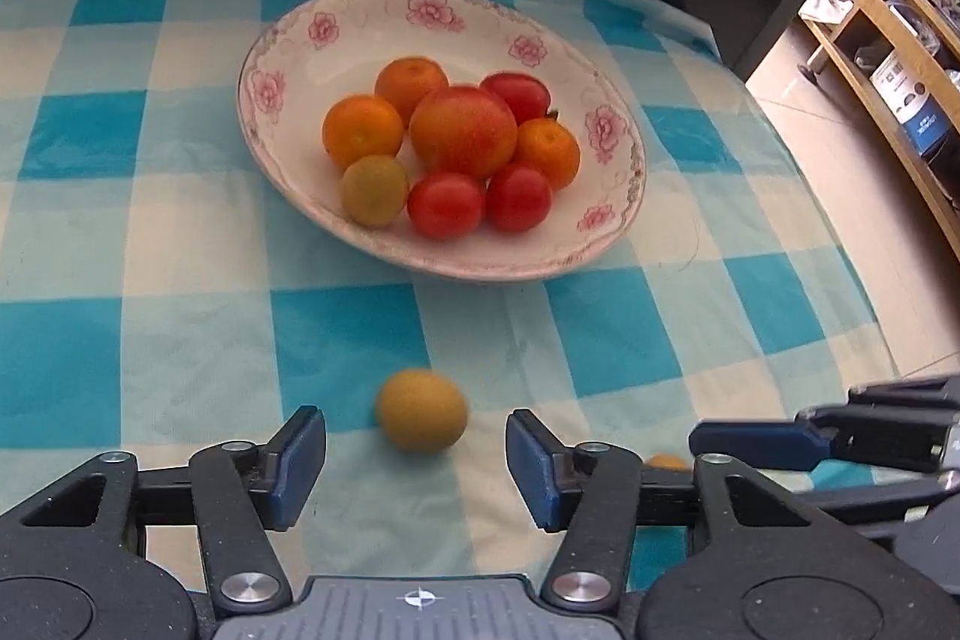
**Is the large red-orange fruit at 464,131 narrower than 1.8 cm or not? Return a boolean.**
false

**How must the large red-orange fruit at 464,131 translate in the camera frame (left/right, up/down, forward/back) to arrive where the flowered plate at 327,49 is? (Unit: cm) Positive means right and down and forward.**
-6.3, -5.7, 4.3

